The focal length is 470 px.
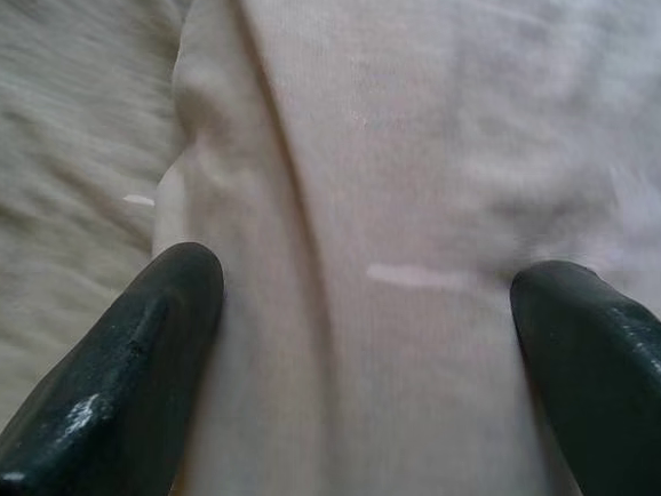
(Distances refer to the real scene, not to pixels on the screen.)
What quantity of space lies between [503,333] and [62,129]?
0.152 metres

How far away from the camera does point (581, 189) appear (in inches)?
4.04

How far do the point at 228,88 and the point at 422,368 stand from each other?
0.078 m

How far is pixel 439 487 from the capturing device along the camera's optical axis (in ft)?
0.275

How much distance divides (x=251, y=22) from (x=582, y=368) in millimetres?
99

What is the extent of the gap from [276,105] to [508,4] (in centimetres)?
5.7

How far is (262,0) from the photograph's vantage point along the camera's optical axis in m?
0.107

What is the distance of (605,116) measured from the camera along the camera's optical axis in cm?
11.1

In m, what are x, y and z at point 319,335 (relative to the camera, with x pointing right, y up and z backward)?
(-0.002, -0.017, -0.090)

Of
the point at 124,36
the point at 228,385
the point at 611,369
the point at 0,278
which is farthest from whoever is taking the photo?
the point at 124,36

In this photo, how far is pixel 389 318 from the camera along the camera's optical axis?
90mm

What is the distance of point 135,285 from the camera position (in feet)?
0.261

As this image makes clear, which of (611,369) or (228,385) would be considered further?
(228,385)

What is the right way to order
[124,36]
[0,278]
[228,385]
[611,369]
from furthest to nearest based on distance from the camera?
[124,36], [0,278], [228,385], [611,369]

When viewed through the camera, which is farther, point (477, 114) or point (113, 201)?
point (113, 201)

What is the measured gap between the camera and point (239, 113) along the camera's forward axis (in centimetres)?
10.7

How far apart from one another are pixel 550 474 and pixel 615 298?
0.037 metres

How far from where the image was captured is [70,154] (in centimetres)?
15.4

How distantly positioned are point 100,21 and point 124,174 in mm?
60

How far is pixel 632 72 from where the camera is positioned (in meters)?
0.117

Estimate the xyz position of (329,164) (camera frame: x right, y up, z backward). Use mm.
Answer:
(0, 18, -97)

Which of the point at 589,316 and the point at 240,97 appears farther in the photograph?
the point at 240,97

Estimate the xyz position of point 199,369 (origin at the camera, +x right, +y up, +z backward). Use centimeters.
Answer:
(-2.5, -2.3, -8.7)
